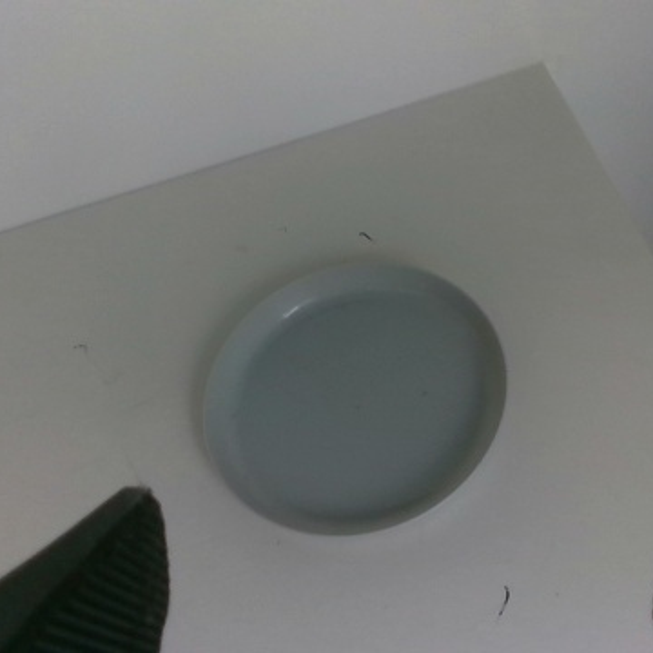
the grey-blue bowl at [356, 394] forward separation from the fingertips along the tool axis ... 14.0 in
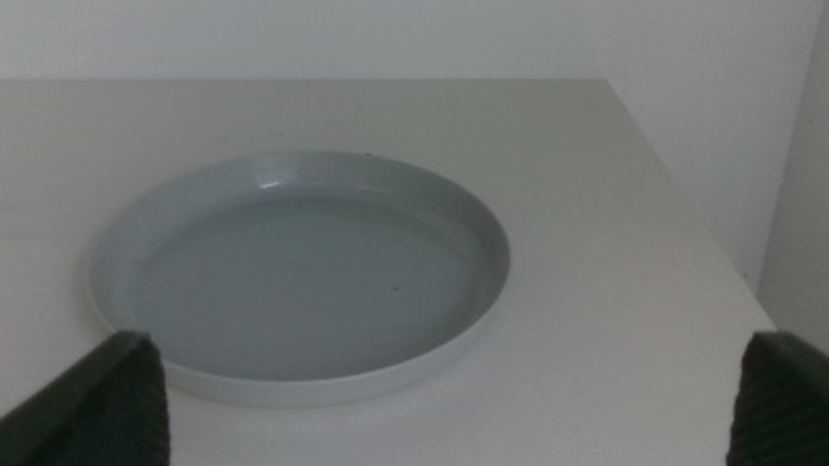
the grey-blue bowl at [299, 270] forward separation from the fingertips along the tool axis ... 11.4 in
